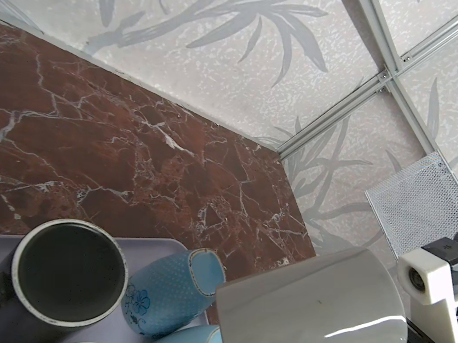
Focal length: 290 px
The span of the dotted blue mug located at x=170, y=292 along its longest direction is 11.9 cm.
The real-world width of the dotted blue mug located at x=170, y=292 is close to 7.2 cm.
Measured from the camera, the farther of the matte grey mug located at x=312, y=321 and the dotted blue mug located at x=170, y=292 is the dotted blue mug.
